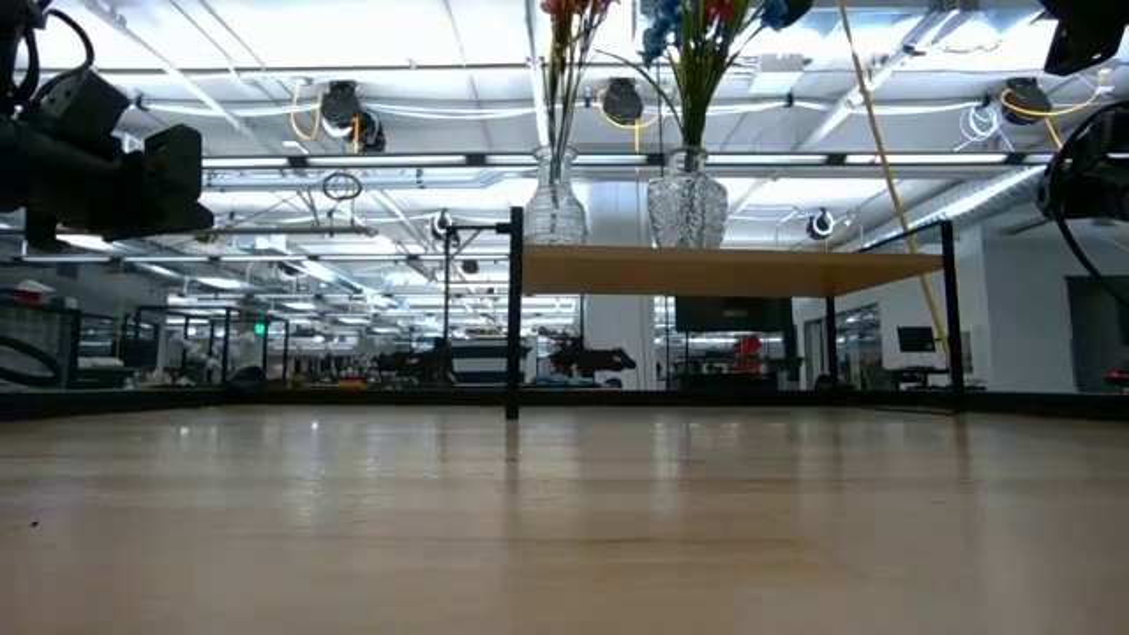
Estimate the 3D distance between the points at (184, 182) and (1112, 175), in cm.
78.6
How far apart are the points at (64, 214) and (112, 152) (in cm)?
5.5
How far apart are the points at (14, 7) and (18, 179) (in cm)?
10.8
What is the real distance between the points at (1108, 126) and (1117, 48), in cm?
20.8
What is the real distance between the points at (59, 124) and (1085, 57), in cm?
68.4
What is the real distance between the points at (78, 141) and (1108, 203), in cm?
85.5
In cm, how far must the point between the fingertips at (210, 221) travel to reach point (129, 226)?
6.5
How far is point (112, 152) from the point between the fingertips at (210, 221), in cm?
10.4
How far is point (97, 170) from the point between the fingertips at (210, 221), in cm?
11.0
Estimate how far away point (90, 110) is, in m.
0.42
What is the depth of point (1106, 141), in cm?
52.0
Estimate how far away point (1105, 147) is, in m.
0.52
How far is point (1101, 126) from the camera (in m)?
0.53
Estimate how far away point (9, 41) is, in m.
0.37
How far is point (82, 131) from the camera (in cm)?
40.5
